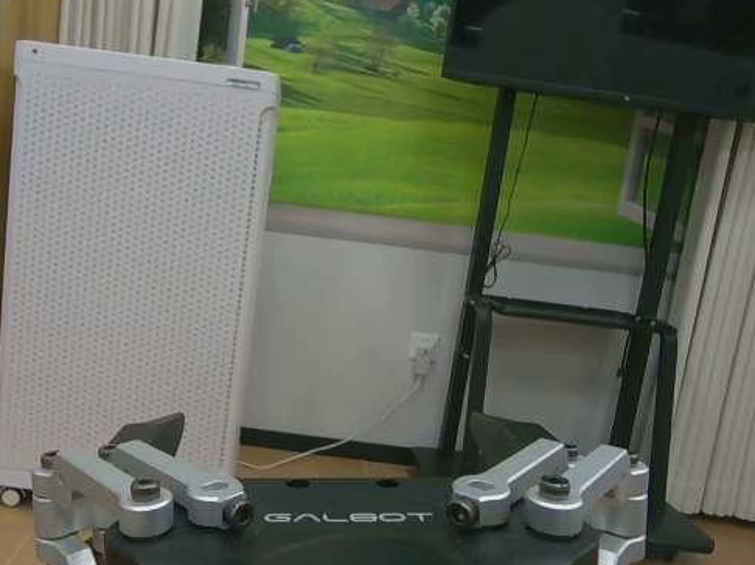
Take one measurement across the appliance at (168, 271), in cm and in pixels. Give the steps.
Physical size ≈ 55.1 cm
Opposite edges: (6, 262), (257, 277)
Size in pixels = √((257 - 6)² + (277 - 262)²) = 251 px
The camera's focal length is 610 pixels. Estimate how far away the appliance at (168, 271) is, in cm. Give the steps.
Depth = focal length · physical size / size in pixels = 610 · 55.1 / 251 = 133.9 cm
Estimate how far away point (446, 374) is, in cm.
189.5
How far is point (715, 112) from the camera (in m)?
1.537
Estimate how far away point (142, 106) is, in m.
1.272
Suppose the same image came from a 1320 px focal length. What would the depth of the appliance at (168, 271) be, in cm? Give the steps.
Depth = focal length · physical size / size in pixels = 1320 · 55.1 / 251 = 289.8 cm
